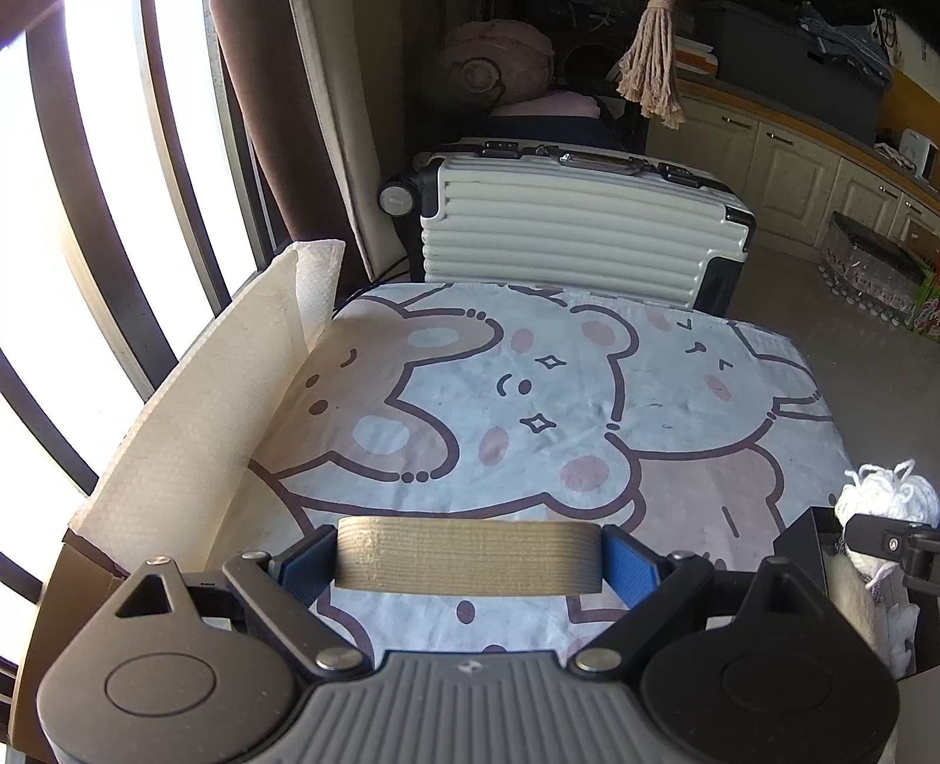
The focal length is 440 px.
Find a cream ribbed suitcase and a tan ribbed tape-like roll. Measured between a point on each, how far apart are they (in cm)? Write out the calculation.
Cream ribbed suitcase: at (507, 210), depth ≈ 53.2 cm
Tan ribbed tape-like roll: at (406, 555), depth ≈ 11.9 cm
Gap across the image ≈ 33.3 cm
Depth gap = 53.2 - 11.9 = 41.3 cm
Straight-line distance = √(gap across the image² + depth gap²) = √(33.3² + 41.3²) = 53.1 cm
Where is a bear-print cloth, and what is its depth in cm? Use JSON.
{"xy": [487, 401], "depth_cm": 47.7}
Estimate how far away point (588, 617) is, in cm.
32.1
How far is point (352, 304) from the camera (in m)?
0.622
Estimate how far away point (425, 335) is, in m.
0.557
